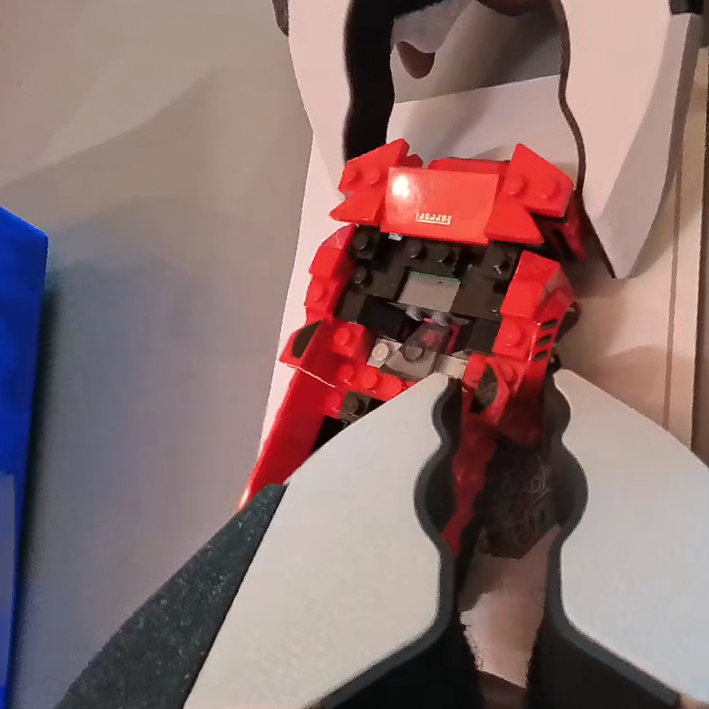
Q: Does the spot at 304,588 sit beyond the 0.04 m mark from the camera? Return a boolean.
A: true
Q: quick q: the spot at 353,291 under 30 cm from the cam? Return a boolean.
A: true
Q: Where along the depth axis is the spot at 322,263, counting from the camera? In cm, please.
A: about 16.6 cm
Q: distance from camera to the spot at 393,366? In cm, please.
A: about 15.6 cm
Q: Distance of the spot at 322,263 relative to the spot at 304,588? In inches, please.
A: about 4.0 in
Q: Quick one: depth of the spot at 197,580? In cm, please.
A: about 8.3 cm
